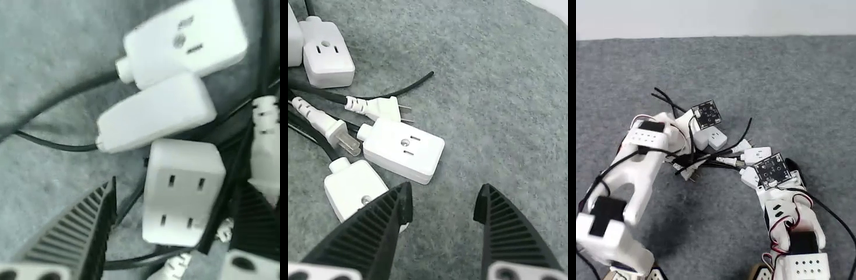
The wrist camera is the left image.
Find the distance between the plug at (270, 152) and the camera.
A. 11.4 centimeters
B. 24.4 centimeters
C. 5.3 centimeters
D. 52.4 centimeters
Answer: A
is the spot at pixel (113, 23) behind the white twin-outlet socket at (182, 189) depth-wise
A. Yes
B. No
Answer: A
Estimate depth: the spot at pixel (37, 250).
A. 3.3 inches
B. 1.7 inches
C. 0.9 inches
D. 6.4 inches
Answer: A
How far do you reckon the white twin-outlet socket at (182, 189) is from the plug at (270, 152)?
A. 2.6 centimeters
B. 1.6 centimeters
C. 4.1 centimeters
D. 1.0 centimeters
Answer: C
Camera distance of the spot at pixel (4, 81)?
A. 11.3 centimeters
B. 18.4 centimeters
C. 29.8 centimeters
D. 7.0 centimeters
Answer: B
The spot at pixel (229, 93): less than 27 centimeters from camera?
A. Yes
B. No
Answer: A
